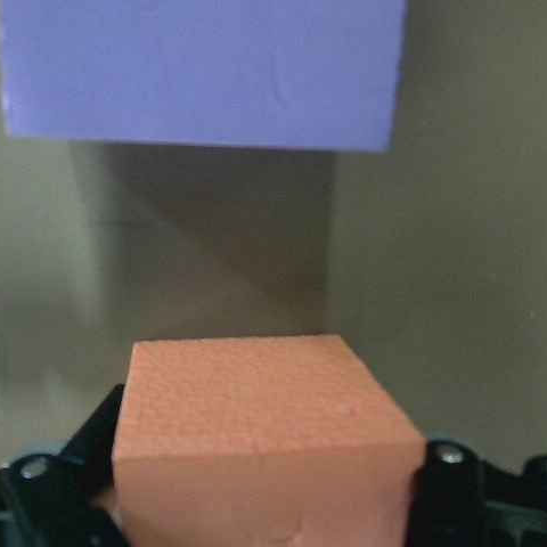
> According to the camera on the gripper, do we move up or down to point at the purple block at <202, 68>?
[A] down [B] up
[B]
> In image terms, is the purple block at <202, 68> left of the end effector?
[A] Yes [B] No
[A]
